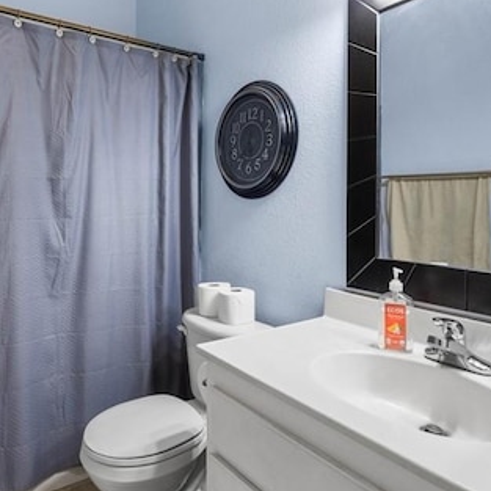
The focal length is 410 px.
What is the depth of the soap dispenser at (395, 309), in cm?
101.9
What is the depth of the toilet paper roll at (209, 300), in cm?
156.5
